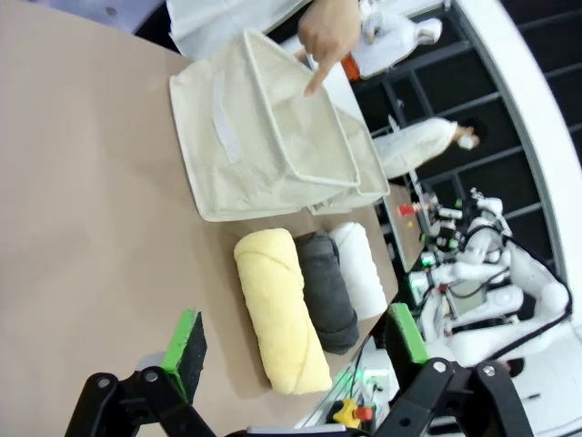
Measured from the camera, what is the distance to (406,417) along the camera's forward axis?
7.3cm

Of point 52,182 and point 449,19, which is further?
point 449,19

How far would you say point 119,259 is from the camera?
284mm

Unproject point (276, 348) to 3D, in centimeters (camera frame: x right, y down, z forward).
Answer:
(-1.6, 15.2, 38.3)

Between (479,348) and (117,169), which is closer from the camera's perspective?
(117,169)

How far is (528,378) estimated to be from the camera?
2649 mm

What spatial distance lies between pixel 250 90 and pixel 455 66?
4.28 metres

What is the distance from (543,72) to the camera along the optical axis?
2954mm

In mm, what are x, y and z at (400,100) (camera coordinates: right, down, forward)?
(1441, -1610, 3941)

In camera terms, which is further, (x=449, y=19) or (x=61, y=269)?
(x=449, y=19)

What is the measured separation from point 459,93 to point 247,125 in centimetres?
422.9

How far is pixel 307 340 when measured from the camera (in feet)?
1.28

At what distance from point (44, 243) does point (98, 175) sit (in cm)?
9.4

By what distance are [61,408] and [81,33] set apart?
0.40 m

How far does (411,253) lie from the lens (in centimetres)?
233.5

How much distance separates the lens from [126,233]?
0.30m

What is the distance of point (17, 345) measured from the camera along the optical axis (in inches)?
6.84

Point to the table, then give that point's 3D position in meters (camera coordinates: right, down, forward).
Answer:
(83,228), at (-0.188, 0.005, 0.258)
